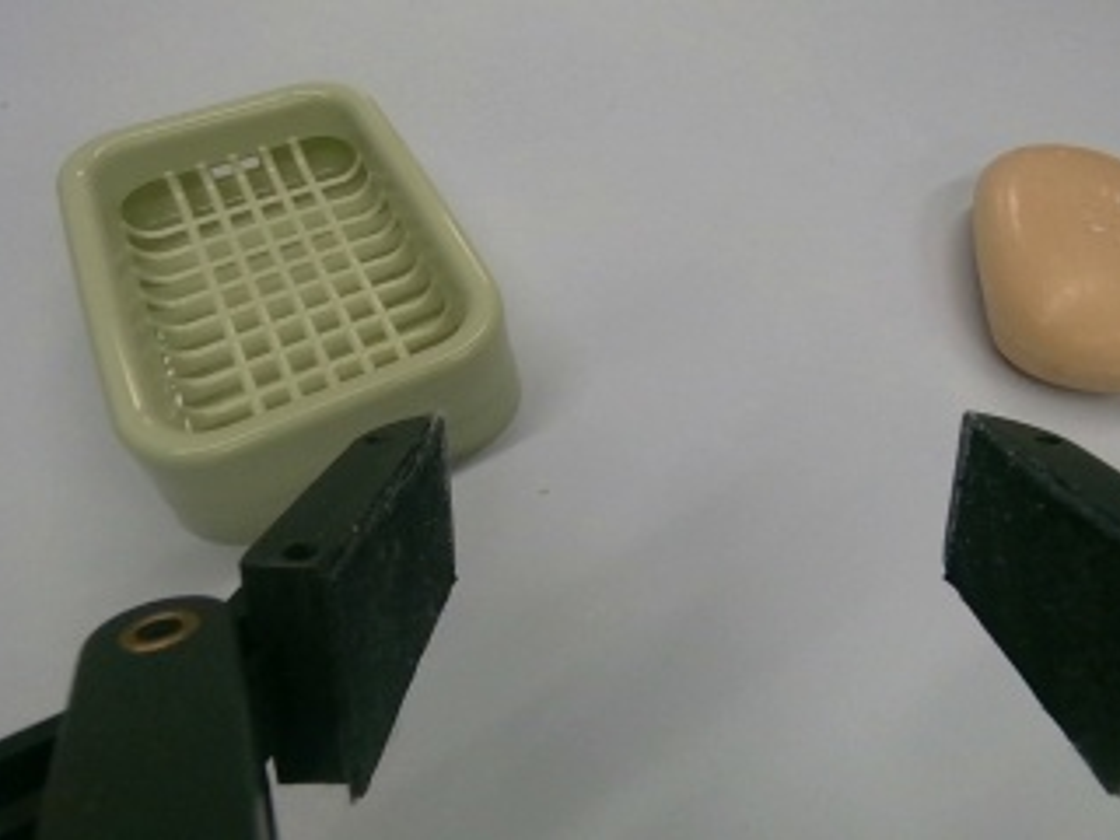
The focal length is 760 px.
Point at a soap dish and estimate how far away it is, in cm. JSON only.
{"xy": [288, 295], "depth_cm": 19.5}
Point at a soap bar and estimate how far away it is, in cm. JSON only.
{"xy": [1083, 264], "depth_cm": 20.0}
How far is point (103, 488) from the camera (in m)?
0.180
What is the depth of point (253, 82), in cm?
28.0
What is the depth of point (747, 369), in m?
0.207
